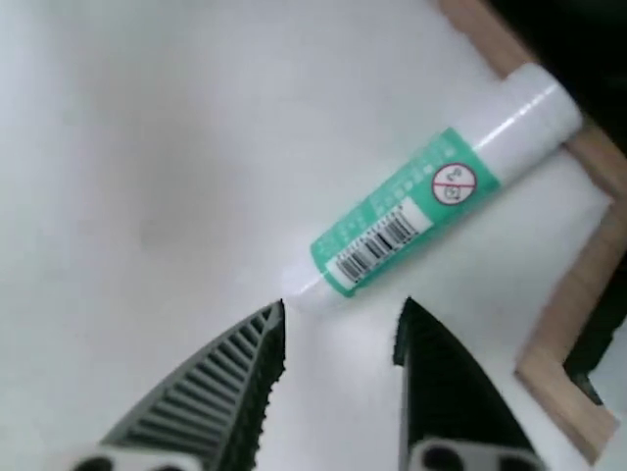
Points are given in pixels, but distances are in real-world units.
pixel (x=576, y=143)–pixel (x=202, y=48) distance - 4.0 inches
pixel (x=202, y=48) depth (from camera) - 4.7 inches
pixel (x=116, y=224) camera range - 5.7 inches
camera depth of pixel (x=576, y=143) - 4.6 inches
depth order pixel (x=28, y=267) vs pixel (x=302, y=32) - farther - pixel (x=28, y=267)
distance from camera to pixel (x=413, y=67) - 4.5 inches
